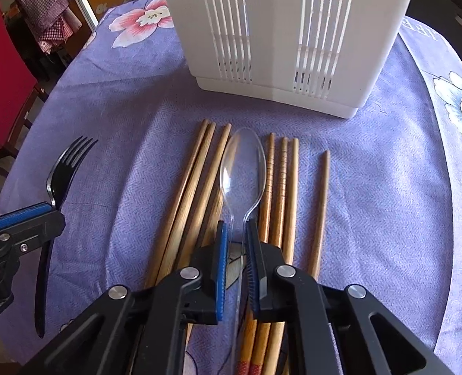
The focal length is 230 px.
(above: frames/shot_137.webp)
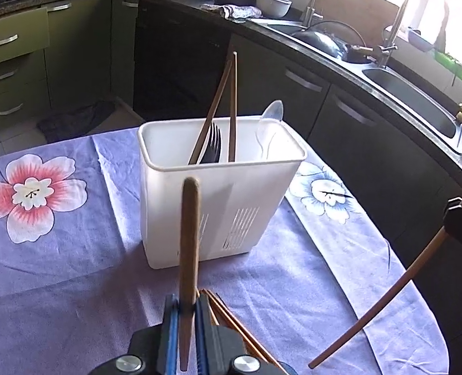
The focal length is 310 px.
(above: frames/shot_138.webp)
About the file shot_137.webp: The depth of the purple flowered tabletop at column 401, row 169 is 0.133 meters.
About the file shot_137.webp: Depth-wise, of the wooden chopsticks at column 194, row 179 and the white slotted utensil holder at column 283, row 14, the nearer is the white slotted utensil holder.
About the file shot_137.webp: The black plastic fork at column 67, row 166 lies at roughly 0.124 meters from the camera.
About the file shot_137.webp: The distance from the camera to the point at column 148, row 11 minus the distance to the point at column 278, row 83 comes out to 0.124 meters.
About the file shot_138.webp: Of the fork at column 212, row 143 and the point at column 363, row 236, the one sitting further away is the point at column 363, row 236.
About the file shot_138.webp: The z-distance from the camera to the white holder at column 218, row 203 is 0.269 meters.
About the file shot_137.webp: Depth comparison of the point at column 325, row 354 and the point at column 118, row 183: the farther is the point at column 118, row 183.
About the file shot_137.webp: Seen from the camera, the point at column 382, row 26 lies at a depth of 0.072 meters.
